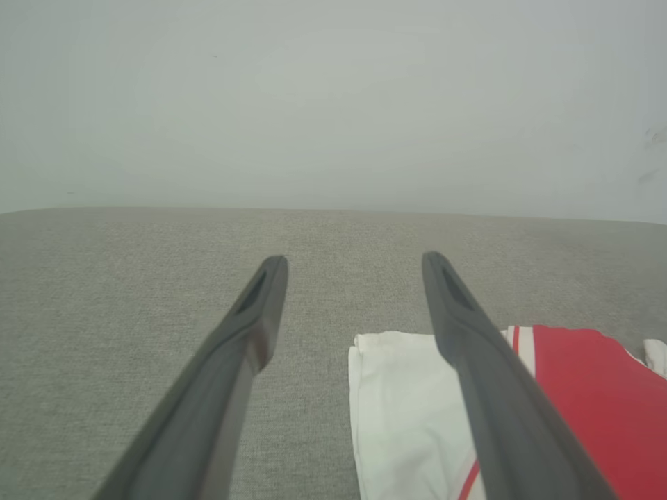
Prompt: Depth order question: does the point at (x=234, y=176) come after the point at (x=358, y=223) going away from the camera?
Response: Yep

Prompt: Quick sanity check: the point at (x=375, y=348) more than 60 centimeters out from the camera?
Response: Nope

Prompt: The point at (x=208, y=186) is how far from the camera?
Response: Roughly 61.6 centimeters

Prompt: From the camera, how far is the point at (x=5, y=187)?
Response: Roughly 60.4 centimeters

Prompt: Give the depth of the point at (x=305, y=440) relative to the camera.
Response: Roughly 20.5 centimeters

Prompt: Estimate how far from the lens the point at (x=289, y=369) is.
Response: Roughly 24.2 centimeters

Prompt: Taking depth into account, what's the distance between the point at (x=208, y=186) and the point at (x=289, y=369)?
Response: Roughly 46.1 centimeters

